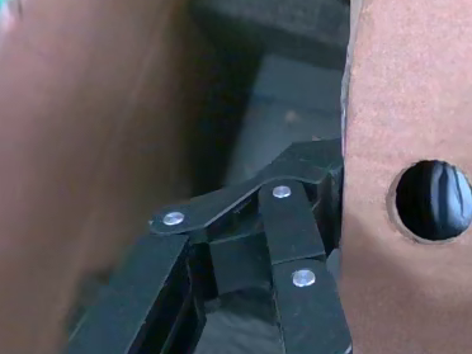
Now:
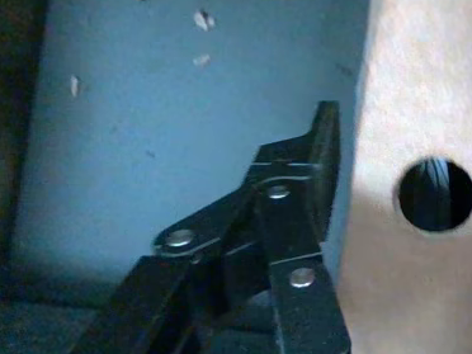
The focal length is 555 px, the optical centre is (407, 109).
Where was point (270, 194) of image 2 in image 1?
on the gripper
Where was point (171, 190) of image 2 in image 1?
hidden
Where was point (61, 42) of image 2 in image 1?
[247, 144]
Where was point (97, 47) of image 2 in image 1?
[264, 148]
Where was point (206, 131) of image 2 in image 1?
hidden
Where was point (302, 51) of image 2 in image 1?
hidden
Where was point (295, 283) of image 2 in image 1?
on the gripper
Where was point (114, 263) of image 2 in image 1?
hidden
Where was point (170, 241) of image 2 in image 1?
on the gripper
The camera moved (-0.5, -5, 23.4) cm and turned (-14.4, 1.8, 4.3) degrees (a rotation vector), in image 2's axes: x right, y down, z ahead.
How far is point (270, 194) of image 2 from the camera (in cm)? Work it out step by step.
In image 1: it moves with the camera, so can't triangulate
Depth ≈ 11.3 cm
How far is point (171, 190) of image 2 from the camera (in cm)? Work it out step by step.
In image 1: hidden, so can't triangulate
Depth ≈ 25.2 cm
